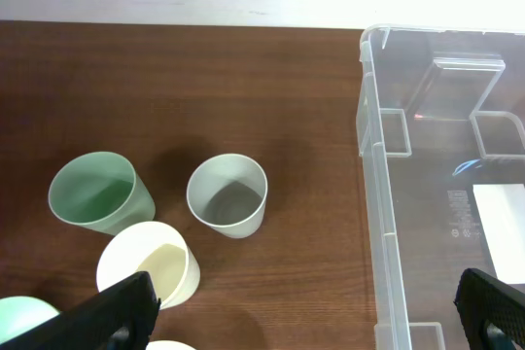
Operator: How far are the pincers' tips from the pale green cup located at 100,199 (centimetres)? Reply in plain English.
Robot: From the fingertips, the distance to the pale green cup located at 100,199 comes to 35.1 cm.
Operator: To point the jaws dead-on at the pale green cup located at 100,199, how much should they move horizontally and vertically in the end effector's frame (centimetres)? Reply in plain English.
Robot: The sideways and vertical offset from the gripper's axis to the pale green cup located at 100,199 is 23.7 cm left and 10.9 cm down.
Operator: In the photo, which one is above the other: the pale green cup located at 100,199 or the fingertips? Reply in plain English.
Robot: In the photo, the pale green cup located at 100,199 is above the fingertips.
